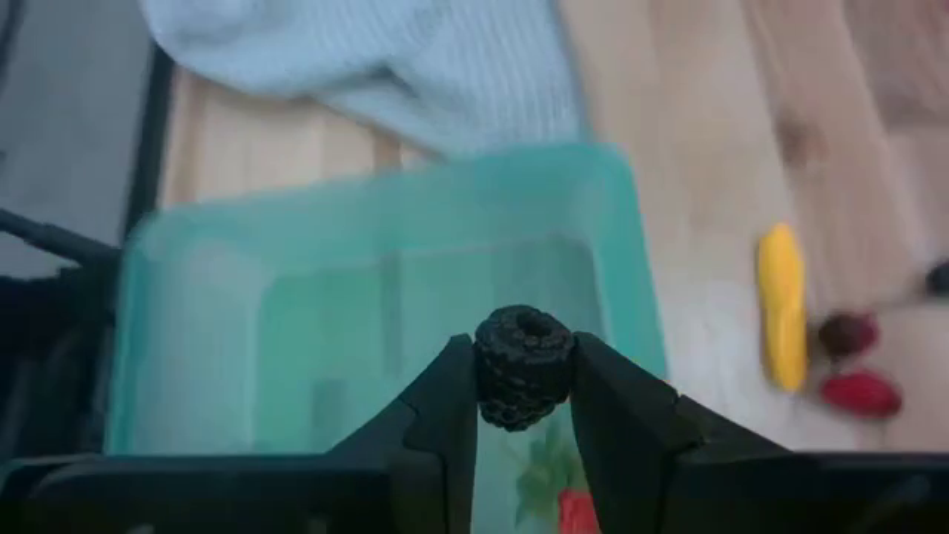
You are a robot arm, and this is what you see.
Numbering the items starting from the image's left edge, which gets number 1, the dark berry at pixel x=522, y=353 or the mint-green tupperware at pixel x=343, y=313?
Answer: the mint-green tupperware
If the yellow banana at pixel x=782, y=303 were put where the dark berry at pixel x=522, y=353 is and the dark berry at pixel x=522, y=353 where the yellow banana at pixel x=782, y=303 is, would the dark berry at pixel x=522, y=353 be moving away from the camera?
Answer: yes
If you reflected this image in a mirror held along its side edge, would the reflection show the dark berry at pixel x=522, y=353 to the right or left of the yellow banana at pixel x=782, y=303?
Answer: right
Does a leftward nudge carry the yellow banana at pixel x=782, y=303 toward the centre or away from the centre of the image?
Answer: toward the centre
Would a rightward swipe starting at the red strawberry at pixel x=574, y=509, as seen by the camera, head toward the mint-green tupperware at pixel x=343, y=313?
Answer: no
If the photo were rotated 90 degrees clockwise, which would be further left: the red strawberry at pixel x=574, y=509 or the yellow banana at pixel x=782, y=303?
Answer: the red strawberry
